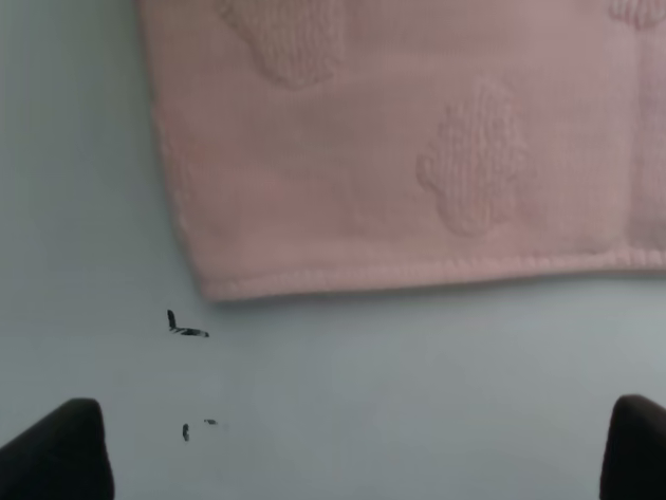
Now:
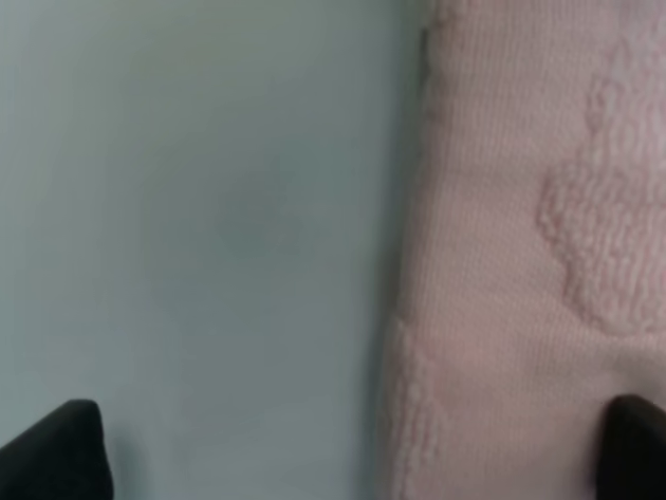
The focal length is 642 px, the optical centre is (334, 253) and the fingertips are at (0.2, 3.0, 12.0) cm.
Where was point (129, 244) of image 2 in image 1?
out of view
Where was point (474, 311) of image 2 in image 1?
[194, 85]
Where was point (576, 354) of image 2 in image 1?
[274, 107]
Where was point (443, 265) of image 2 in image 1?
[163, 54]
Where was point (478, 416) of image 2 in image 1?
[214, 162]
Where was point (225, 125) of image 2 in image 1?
out of view
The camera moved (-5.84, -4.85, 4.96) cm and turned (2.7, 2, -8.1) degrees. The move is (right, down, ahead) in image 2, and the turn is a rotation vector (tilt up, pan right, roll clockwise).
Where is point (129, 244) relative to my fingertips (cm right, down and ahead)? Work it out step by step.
Match in image 1: out of view, so can't triangulate
Depth ≈ 12.5 cm
Right of the camera = (x - centre x) × depth / focal length = (129 - 334) × 12.5 / 642 = -4.0 cm
Down from the camera = (y - centre y) × depth / focal length = (244 - 253) × 12.5 / 642 = -0.2 cm
Offset = (right, down, depth) - fingertips = (-4.0, -0.2, 12.5) - (0.2, 3.0, 12.0) = (-4.2, -3.2, 0.5) cm
Between the fingers? no
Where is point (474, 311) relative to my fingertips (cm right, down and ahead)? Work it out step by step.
Match in image 1: (194, 85)
Lens distortion: small
Corrected for the turn = (194, 85) rotated by (-2.7, -2, 8.1) degrees = (195, 96)
Disparity in x = 195 - 474 = -279 px
Pixels from centre = 195 - 334 = -139 px
Depth = (focal length × move right - pixels from centre × move ahead) / disparity = (642 × (-5.84) - (-139) × 4.96) / (-279) = (-3749.28 - (-689.44)) / (-279) = -3059.84 / (-279) = 11.0 cm
Right of the camera = (x - centre x) × depth / focal length = (474 - 334) × 11.0 / 642 = 2.4 cm
Down from the camera = (y - centre y) × depth / focal length = (311 - 253) × 11.0 / 642 = 1.0 cm
Offset = (right, down, depth) - fingertips = (2.4, 1.0, 11.0) - (0.2, 3.0, 12.0) = (2.2, -2.0, -1.0) cm
Between the fingers? no
